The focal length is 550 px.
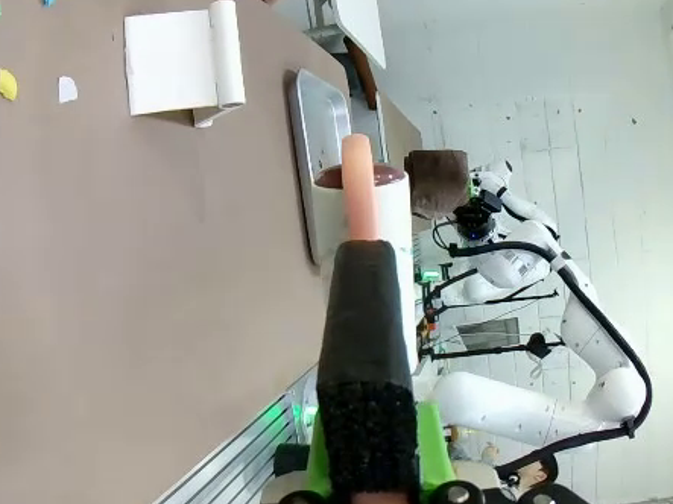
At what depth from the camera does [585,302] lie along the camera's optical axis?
3.473ft

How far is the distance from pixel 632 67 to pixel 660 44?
0.972ft

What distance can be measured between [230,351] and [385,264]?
1.728 feet

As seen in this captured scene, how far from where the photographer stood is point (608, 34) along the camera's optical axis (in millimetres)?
3543

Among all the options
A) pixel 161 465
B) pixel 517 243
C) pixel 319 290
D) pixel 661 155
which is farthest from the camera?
pixel 661 155

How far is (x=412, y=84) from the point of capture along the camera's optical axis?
4160 mm

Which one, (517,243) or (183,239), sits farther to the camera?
(517,243)

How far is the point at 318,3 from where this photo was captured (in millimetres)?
1561

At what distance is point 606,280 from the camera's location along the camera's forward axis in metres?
3.772

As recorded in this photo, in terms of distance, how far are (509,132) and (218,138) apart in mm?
3664

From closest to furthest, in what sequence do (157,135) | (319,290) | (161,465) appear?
(161,465) < (157,135) < (319,290)

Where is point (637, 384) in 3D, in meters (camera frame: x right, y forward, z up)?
(0.600, 0.959, -0.258)

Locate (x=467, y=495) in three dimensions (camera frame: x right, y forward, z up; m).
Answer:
(0.025, 0.098, -0.048)

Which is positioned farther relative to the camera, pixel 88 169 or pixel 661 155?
pixel 661 155

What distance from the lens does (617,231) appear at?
3.707 metres

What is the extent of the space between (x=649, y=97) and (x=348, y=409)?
4.267 metres

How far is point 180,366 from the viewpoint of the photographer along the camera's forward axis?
52.6cm

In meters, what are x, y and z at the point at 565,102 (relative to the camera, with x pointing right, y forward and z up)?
(1.680, 3.743, 1.143)

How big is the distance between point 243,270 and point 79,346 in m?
0.306

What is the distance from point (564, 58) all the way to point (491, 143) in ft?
2.863

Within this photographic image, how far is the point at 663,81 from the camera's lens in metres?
3.433

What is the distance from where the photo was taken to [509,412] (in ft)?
3.282

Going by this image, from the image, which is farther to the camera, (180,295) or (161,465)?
(180,295)
